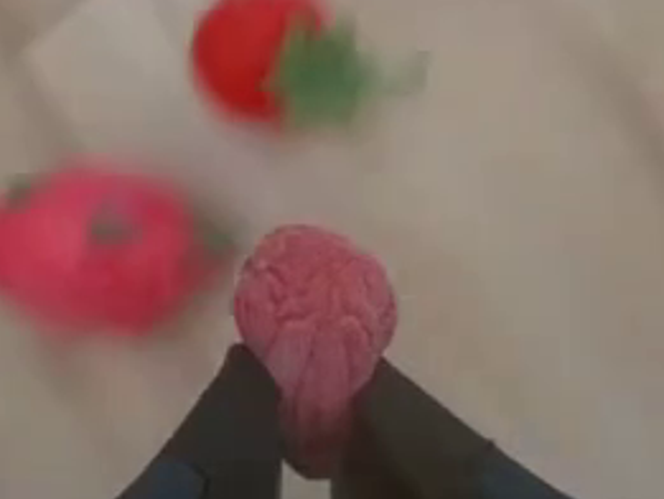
Q1. Does the gap between the lens and the pink berry near <314, 306> exceed 5.3 cm? Return a boolean.
A1. True

Q2. what is distance of pixel <426, 207> to the camera
A2. Around 23.2 cm.

Q3. Depth of pixel <619, 230> from the viewer?
A3. Around 22.4 cm.

Q4. is pixel <382, 487> behind pixel <558, 260> depth-wise
Return a boolean.
A4. False

Q5. Using depth, how far is the pink berry near <314, 306> from pixel <426, 207>?
A5. Around 13.9 cm.

Q6. Tell me how far into the scene pixel <423, 105> sits, measured from the camera.
A6. Around 23.1 cm.

